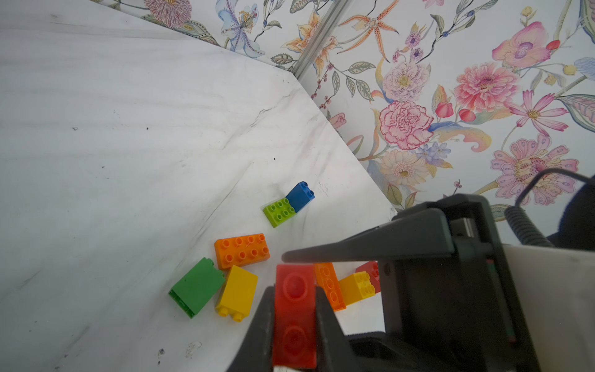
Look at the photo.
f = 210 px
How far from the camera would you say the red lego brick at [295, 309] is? It's roughly 76 mm from the lens.
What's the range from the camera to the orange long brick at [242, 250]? Estimated at 248 mm.
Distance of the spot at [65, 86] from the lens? Close to 244 mm.
